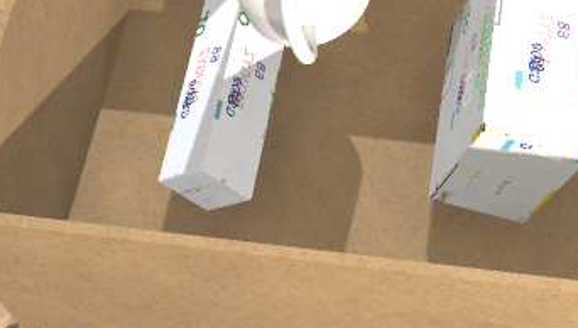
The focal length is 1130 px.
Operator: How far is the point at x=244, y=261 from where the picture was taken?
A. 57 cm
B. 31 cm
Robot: A.
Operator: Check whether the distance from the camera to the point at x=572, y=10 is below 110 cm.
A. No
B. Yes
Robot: B.
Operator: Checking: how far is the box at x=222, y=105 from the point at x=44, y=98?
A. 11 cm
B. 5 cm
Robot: A.
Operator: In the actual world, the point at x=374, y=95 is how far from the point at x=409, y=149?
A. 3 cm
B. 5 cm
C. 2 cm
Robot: B.
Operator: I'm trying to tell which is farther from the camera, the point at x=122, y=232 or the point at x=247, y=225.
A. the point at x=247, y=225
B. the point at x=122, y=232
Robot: A.
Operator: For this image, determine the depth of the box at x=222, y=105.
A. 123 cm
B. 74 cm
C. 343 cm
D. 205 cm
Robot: B.
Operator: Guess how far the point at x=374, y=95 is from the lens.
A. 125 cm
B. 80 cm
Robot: B.
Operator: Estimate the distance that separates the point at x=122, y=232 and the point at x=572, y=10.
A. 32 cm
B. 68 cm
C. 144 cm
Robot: A.
